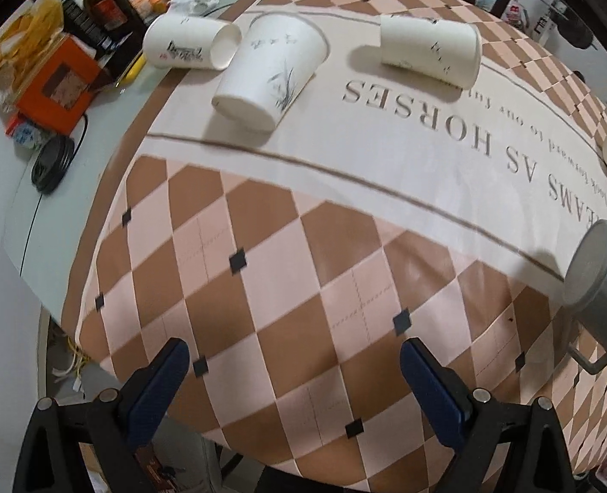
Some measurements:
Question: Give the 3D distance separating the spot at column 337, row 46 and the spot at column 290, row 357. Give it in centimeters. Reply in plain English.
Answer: In the real scene, the spot at column 337, row 46 and the spot at column 290, row 357 are separated by 36.2 cm, point to point.

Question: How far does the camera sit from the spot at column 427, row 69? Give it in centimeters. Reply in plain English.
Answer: Measured from the camera, the spot at column 427, row 69 is 22.1 cm away.

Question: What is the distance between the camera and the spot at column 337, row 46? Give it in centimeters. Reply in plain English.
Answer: Seen from the camera, the spot at column 337, row 46 lies at a depth of 26.7 cm.

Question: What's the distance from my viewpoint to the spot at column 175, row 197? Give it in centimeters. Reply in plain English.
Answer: The camera is separated from the spot at column 175, row 197 by 24.4 cm.

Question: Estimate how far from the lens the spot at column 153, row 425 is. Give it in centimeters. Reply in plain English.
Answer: The camera sees the spot at column 153, row 425 at a depth of 6.5 cm.

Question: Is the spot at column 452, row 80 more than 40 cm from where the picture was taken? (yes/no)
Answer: no

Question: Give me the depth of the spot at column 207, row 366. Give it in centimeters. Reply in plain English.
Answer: In camera coordinates, the spot at column 207, row 366 has a depth of 20.8 cm.

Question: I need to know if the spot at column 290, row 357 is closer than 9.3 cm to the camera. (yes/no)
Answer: no

